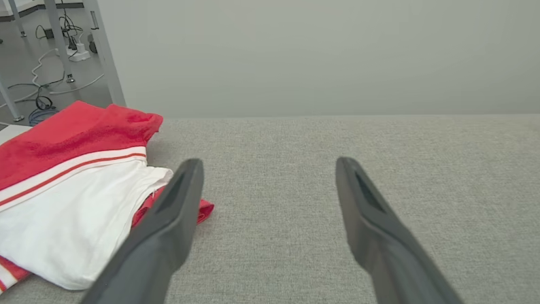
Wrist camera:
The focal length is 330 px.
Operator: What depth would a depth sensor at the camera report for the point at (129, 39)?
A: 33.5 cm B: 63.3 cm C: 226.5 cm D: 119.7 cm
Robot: B
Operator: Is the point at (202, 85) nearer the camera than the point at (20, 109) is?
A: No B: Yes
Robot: B
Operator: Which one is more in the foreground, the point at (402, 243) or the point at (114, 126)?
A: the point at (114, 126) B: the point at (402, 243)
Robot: B
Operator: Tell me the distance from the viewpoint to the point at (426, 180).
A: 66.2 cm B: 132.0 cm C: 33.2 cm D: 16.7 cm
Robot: C
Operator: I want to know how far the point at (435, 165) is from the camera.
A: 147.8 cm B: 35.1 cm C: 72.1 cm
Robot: B
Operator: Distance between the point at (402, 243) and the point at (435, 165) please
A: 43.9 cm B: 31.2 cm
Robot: B
